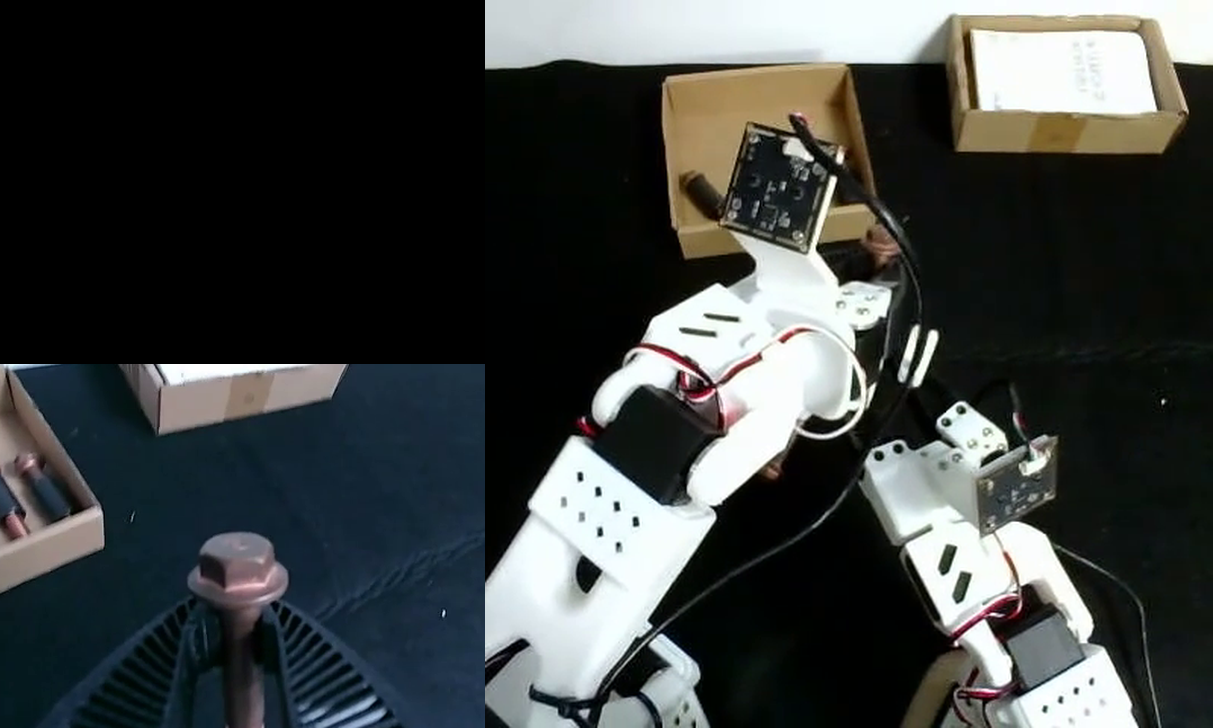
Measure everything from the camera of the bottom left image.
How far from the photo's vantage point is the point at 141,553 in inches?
12.11

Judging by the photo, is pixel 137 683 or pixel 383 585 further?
pixel 383 585

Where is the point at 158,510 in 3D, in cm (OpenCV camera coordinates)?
(-5.3, -2.2, 32.8)

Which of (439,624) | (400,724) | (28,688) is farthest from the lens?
(439,624)

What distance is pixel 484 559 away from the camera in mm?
369

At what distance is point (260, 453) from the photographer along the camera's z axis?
14.61 inches

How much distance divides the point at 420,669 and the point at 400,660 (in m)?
0.014

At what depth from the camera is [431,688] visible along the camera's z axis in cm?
31.1

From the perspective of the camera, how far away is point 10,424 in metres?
0.333

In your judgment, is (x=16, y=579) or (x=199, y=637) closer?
(x=199, y=637)

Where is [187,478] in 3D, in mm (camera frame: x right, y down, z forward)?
(-37, -45, 346)

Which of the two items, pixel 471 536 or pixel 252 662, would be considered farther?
pixel 471 536

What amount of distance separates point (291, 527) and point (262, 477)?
0.044 meters

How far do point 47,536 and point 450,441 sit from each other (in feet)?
1.074

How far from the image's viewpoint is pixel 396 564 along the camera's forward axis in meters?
0.349

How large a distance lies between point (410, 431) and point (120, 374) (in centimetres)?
23.4

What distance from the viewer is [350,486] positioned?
14.72 inches

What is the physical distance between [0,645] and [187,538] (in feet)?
0.381

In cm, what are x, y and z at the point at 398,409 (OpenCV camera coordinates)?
(13.3, -11.7, 42.8)

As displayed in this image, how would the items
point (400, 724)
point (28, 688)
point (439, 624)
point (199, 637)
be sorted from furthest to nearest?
1. point (439, 624)
2. point (28, 688)
3. point (199, 637)
4. point (400, 724)

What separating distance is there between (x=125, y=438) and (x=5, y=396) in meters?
0.074

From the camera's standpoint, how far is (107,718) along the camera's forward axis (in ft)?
0.278

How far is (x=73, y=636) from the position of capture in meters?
0.276
